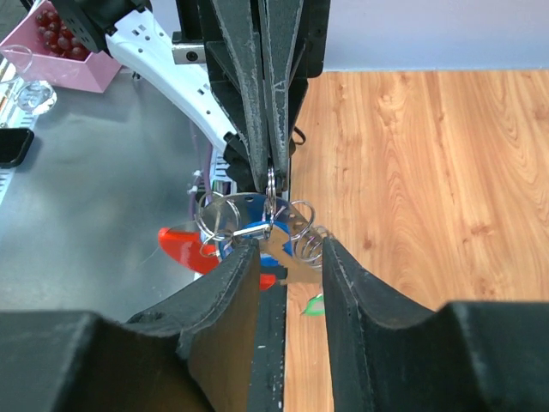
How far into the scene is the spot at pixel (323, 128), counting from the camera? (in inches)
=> 24.8 inches
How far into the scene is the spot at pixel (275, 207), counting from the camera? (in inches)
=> 6.3 inches
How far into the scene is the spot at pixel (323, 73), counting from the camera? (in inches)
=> 27.0 inches
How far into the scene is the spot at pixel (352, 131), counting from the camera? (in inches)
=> 24.5 inches
